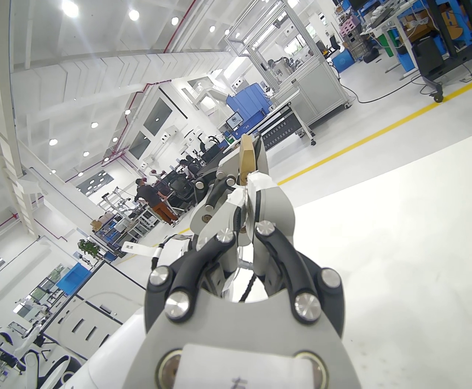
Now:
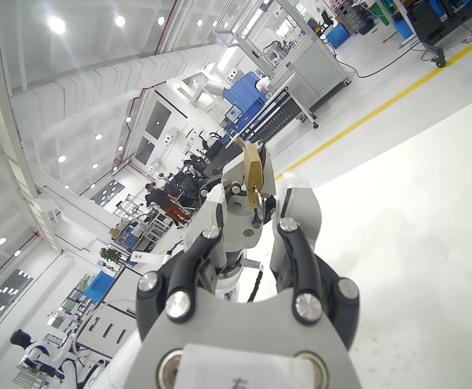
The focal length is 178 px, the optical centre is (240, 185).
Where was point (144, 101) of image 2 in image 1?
[147, 96]
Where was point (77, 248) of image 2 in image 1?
[55, 236]
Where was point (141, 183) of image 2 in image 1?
[131, 177]
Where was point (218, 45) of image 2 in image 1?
[227, 53]
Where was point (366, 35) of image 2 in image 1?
[370, 64]
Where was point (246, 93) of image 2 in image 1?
[249, 103]
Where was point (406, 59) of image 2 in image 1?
[406, 90]
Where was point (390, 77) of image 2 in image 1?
[388, 105]
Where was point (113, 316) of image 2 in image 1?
[85, 311]
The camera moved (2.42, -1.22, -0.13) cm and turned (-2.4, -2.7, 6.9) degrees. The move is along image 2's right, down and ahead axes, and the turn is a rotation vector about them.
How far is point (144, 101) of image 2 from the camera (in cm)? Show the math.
In image 1: (147, 96)
Lens distortion: small
Without the rotation = (147, 96) rotated by (2.4, 2.7, -6.9) degrees = (145, 100)
Parallax in x = 145 - 144 = 1 px, too small to triangulate
Depth ≈ 564.5 cm
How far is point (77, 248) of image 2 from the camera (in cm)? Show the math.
In image 1: (55, 236)
Lens distortion: too large to triangulate
Depth ≈ 492.4 cm
